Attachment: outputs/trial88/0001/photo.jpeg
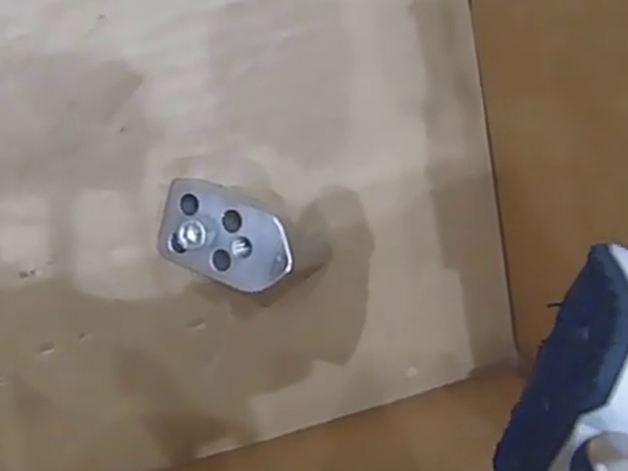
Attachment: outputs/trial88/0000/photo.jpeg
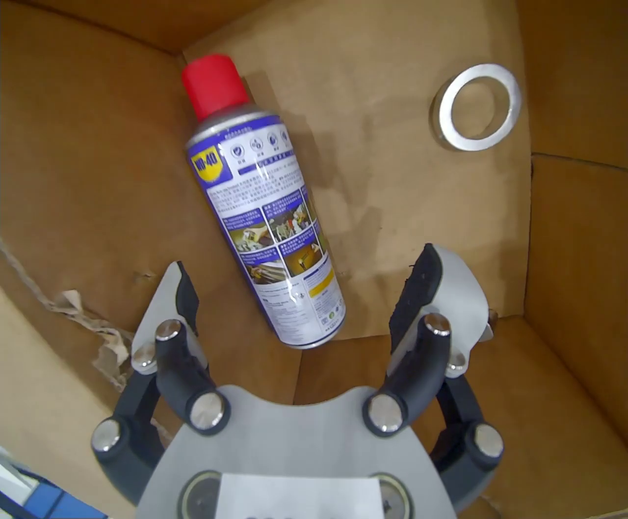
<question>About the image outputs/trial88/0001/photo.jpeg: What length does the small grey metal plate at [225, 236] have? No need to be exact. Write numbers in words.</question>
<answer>four centimetres</answer>
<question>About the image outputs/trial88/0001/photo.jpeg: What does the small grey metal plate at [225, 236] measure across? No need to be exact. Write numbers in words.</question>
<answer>three centimetres</answer>
